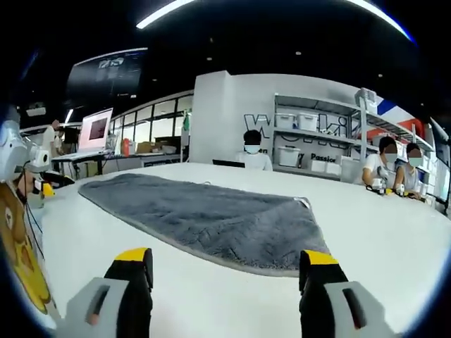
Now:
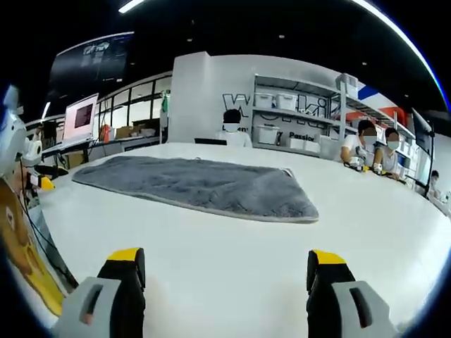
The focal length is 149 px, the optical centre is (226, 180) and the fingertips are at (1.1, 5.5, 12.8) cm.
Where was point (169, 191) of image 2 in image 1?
[159, 222]
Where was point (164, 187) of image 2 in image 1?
[156, 216]
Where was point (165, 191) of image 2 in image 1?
[155, 221]
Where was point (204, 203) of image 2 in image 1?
[192, 243]
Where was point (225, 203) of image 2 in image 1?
[215, 247]
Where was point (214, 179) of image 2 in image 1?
[214, 212]
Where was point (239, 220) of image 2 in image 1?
[229, 269]
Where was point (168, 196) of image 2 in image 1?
[156, 227]
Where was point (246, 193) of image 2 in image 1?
[244, 234]
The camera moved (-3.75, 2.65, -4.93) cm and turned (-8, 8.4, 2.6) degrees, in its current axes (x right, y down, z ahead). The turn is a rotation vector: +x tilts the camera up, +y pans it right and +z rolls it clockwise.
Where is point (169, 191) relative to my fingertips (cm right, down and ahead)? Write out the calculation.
Same point in image 1: (159, 222)
Lens distortion: too large to triangulate
Depth by eye ≈ 27.1 cm
Right of the camera ≈ -11.1 cm
Down from the camera ≈ 2.2 cm
Offset = (right, down, depth) - fingertips = (-11.1, 2.2, 27.1) - (1.1, 5.5, 12.8) = (-12.2, -3.3, 14.3) cm
Between the fingers? no
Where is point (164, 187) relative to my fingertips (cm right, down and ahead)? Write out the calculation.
Same point in image 1: (156, 216)
Lens distortion: too large to triangulate
Depth by eye ≈ 28.5 cm
Right of the camera ≈ -12.7 cm
Down from the camera ≈ 1.5 cm
Offset = (right, down, depth) - fingertips = (-12.7, 1.5, 28.5) - (1.1, 5.5, 12.8) = (-13.8, -4.0, 15.7) cm
Between the fingers? no
